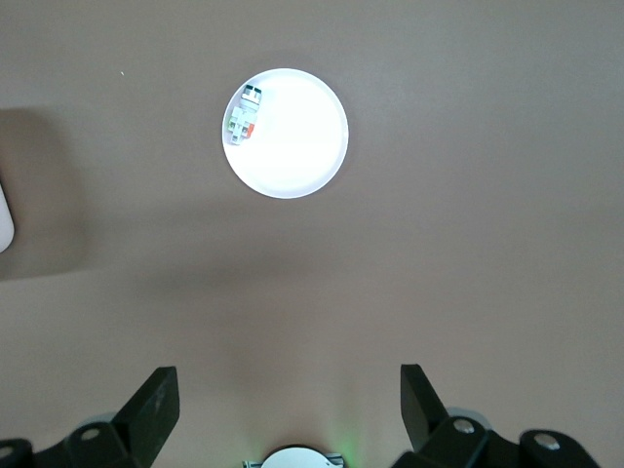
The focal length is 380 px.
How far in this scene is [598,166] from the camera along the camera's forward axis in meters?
0.586

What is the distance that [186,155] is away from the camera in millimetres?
572

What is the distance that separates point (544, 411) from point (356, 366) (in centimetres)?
36.7

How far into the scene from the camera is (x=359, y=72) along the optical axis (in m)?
0.548

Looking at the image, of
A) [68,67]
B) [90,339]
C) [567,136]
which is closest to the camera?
[68,67]

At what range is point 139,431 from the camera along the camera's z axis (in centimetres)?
11.7

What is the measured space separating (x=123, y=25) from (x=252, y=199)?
302 millimetres

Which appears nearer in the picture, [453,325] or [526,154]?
[526,154]

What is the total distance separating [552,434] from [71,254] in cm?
68.3

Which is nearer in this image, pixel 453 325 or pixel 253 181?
pixel 253 181

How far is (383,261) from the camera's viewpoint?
61.8 cm

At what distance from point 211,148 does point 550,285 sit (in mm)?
599

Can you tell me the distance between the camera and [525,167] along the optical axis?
584mm

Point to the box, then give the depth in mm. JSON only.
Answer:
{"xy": [5, 219], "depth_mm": 565}

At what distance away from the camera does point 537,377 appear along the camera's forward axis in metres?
0.675

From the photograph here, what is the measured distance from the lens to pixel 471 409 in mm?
688

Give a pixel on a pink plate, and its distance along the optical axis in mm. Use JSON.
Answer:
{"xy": [301, 137], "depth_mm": 566}

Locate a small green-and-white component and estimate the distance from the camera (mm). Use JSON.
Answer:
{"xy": [242, 117], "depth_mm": 525}

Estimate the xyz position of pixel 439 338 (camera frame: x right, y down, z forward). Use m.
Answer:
(0.217, 0.179, 0.653)

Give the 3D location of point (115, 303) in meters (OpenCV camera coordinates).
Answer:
(-0.332, 0.114, 0.627)
